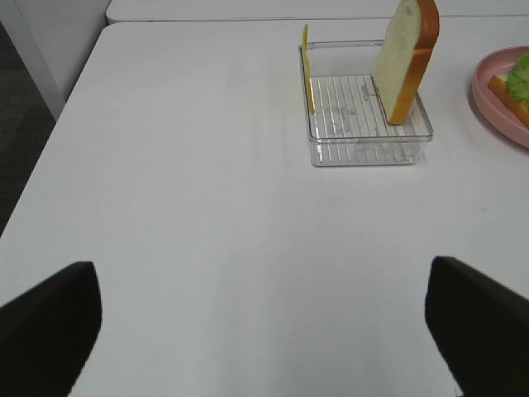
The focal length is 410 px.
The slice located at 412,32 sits 41.4 cm from the gripper's fingertips.
